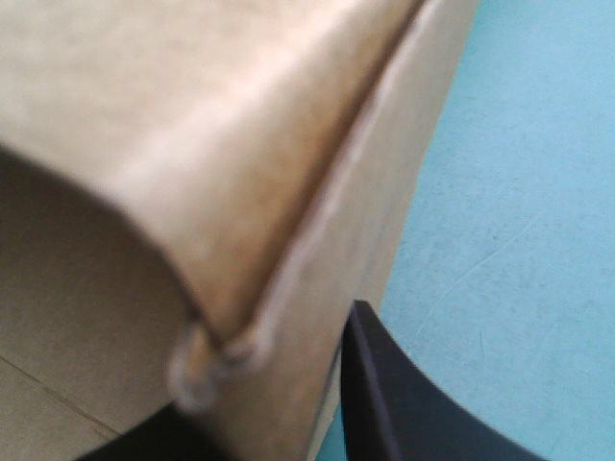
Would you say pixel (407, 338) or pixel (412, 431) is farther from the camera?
Pixel (407, 338)

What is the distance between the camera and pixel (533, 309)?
22.6cm

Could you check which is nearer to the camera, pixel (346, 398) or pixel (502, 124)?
Pixel (346, 398)

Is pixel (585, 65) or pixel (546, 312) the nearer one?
Pixel (546, 312)

